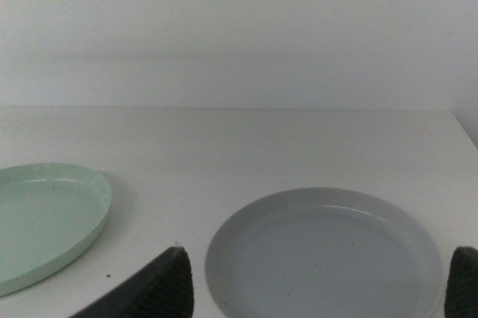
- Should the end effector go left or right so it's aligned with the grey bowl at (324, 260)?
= right
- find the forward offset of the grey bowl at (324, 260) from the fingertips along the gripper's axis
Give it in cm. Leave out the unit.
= 20.5
